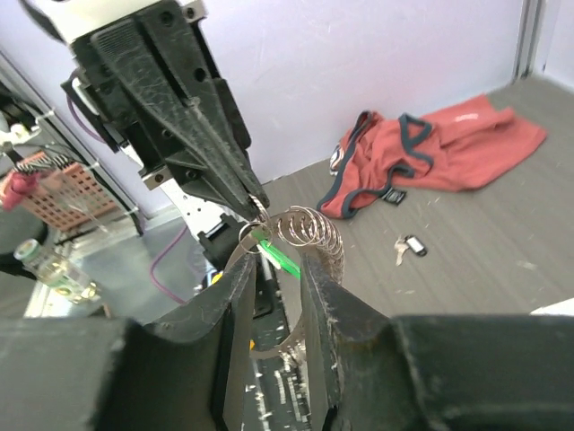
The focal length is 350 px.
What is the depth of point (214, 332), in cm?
6.8
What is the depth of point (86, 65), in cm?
18.4
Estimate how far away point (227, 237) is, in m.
0.564
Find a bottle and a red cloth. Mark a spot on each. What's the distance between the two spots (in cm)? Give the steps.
Bottle: at (52, 269), depth: about 71.2 cm
Red cloth: at (475, 143), depth: about 69.2 cm
Gap across the image: about 88.9 cm
Depth gap = 71.2 - 69.2 = 2.0 cm
Straight-line distance = sqrt(gap across the image^2 + depth gap^2) = sqrt(88.9^2 + 2.0^2) = 88.9 cm
